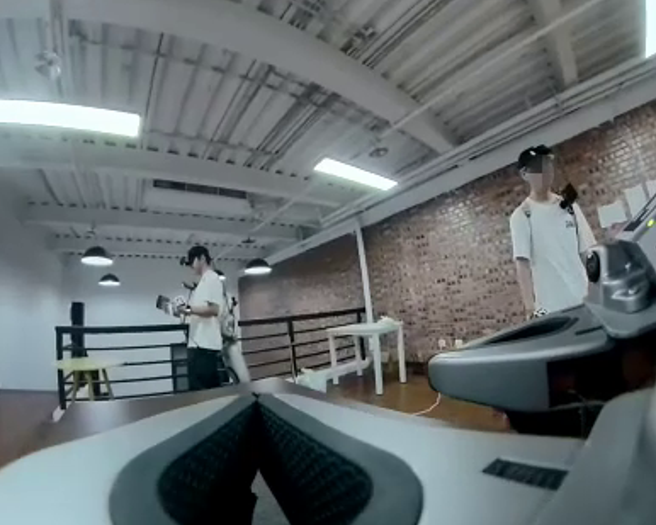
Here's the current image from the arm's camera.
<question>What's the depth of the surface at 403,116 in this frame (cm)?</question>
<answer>Estimated at 236.5 cm.</answer>
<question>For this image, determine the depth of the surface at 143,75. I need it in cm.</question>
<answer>149.0 cm or so.</answer>
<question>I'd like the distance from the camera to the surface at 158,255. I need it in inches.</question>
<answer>I'd estimate 204.9 in.</answer>
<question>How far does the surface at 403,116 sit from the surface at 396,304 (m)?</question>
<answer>That's roughly 2.878 m.</answer>
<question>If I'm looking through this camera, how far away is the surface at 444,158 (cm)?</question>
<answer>Approximately 316.9 cm.</answer>
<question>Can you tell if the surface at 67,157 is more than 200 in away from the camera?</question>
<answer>no</answer>
